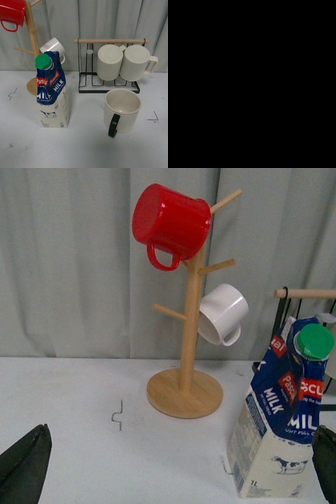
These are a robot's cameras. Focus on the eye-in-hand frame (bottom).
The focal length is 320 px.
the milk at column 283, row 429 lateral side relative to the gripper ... right
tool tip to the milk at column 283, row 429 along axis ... 0.143 m
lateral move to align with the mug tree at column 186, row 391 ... right by 0.056 m
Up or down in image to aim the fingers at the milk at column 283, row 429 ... down
